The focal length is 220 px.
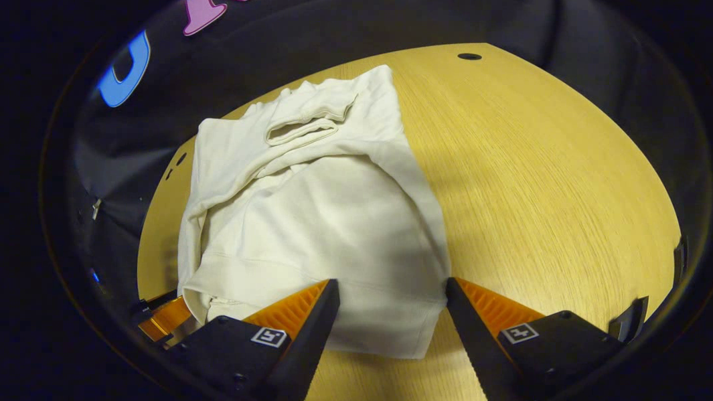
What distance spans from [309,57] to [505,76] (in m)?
0.445

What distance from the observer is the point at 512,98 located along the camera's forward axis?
0.739 feet

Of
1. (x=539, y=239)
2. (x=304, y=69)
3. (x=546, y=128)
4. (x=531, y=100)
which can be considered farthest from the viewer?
(x=304, y=69)

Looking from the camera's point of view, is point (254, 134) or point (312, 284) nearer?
point (312, 284)

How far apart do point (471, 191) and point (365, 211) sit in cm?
9.5

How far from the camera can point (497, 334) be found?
0.199ft

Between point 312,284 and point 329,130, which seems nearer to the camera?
point 312,284

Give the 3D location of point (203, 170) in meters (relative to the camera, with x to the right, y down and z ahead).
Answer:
(-0.284, -0.057, 0.316)

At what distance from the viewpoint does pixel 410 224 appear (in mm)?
162

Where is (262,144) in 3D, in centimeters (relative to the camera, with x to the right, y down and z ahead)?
(-14.1, -9.0, 28.7)

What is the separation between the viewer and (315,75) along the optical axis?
0.462 meters

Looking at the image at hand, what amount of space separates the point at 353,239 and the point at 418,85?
30.8 cm

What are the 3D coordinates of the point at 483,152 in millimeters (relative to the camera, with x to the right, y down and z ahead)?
(129, -56, 189)

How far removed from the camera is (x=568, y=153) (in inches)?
5.92

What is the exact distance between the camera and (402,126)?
0.779 feet

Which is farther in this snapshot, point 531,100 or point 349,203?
point 531,100

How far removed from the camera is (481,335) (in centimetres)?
6.8

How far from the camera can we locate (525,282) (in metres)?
0.111

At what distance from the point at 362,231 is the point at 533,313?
0.137 meters

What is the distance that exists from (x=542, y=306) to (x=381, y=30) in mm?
621

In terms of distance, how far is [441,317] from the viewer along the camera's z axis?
0.121m

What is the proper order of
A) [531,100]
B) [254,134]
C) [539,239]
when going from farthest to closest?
[254,134] → [531,100] → [539,239]

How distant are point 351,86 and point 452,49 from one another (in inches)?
12.80
